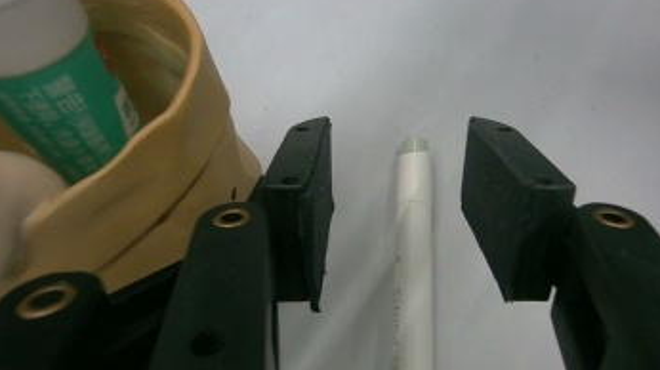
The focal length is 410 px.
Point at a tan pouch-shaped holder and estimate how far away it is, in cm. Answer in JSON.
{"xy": [113, 229], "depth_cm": 7.7}
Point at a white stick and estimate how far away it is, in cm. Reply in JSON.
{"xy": [412, 361], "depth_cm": 12.2}
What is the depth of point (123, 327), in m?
0.07
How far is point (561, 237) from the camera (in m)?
0.08
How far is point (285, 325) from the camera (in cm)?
13.2
